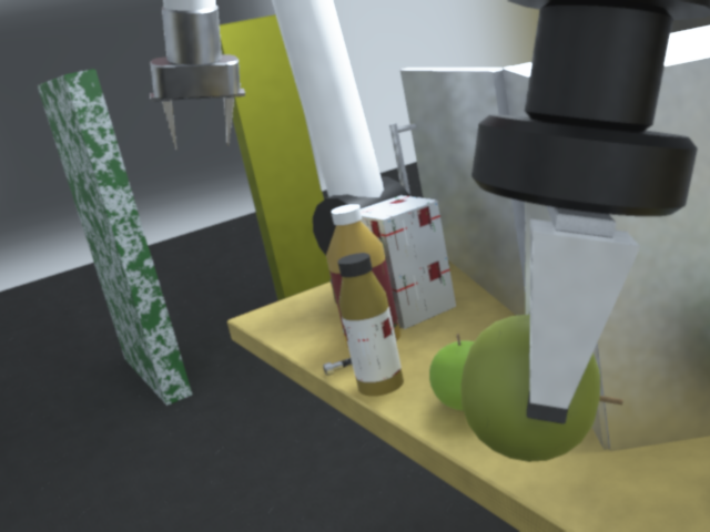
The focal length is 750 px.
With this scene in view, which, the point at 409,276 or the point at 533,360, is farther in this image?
the point at 409,276

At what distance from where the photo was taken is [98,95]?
2209 millimetres

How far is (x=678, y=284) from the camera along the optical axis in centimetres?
50.3

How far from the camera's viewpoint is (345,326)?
0.694 metres

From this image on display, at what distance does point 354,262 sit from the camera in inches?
26.52

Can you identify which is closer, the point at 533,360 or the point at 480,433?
the point at 533,360

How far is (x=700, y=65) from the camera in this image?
18.16 inches

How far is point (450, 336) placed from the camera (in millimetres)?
798

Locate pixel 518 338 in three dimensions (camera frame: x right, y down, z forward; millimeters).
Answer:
(67, 30, 309)

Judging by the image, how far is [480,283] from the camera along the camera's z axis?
2.989 feet

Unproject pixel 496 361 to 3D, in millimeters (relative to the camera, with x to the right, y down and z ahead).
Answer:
(58, 39, 306)

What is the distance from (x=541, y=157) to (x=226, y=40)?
211.4cm

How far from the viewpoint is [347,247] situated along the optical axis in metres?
0.779

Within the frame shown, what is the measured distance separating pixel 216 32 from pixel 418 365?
55.5 centimetres

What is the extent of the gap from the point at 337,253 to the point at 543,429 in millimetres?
499

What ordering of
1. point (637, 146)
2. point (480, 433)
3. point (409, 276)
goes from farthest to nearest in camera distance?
point (409, 276) > point (480, 433) > point (637, 146)

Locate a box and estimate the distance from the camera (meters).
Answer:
[413,256], 0.833 meters

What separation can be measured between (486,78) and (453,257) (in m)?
0.340
